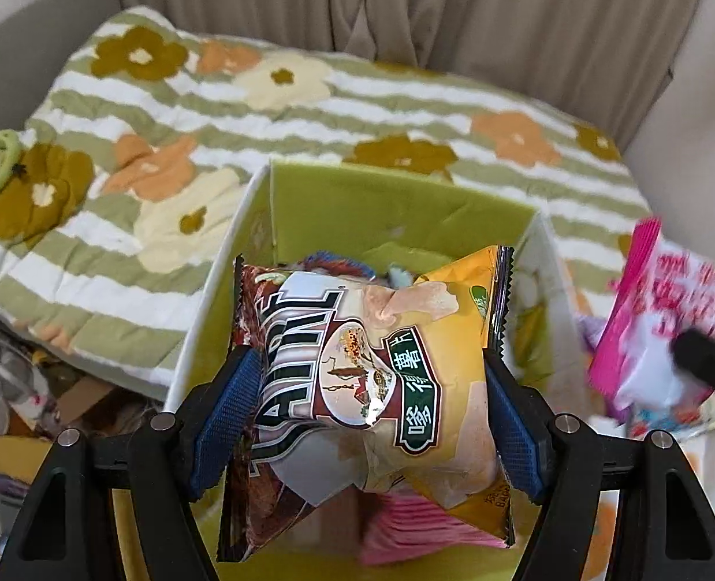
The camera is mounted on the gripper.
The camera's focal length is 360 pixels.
Measure the straight-line distance from the surface at (133, 341) to the green-lined snack box at (396, 208). I need it in centimetres. Number only.
Answer: 45.2
how about the green-lined snack box at (396, 208), is it farther than 71cm from the camera
Answer: No
What depth does the camera see the surface at (366, 320) at in centimetres? Number only.
Answer: 10.7
between the surface at (133, 341) and the surface at (490, 43) which is further from camera
Answer: surface at (490, 43)
